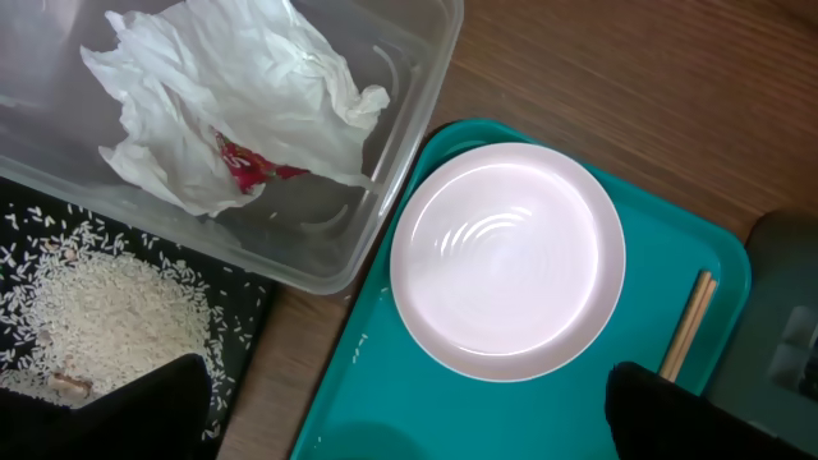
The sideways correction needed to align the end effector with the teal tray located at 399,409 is 1.0 cm to the left.
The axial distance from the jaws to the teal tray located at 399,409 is 17.3 cm.
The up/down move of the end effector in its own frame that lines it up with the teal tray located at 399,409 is 21.2 cm down.
